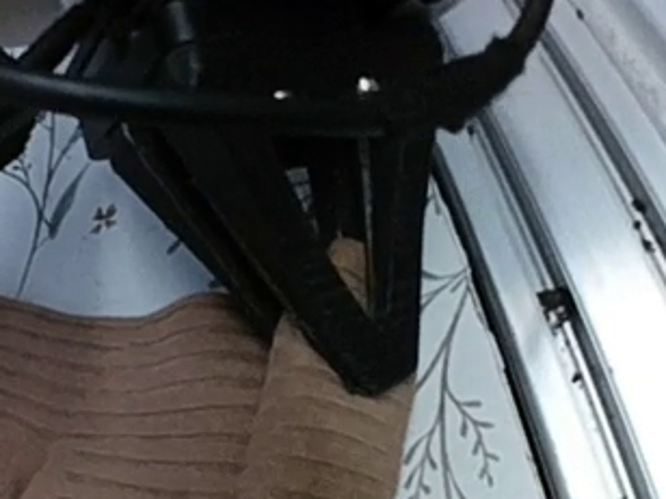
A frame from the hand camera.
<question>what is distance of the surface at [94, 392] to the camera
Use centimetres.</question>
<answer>About 19 cm</answer>
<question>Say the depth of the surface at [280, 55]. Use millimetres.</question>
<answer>About 138 mm</answer>
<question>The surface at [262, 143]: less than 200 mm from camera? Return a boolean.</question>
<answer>True</answer>
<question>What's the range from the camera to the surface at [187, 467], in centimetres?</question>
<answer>About 17 cm</answer>
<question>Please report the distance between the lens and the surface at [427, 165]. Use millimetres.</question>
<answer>About 162 mm</answer>
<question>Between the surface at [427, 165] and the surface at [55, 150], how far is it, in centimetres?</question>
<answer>About 15 cm</answer>
